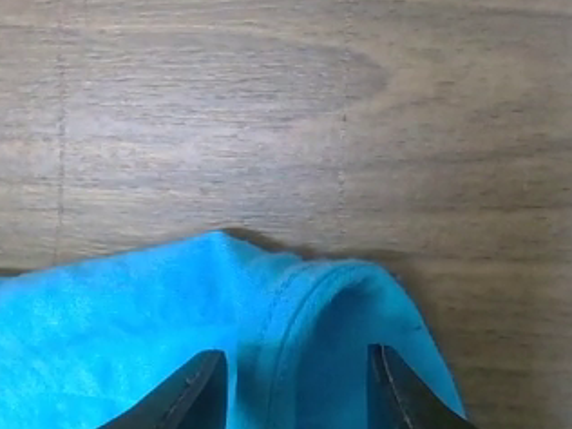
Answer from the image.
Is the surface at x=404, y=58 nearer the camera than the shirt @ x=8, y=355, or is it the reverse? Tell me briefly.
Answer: The surface at x=404, y=58, it seems.
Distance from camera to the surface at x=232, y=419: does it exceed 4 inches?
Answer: Yes
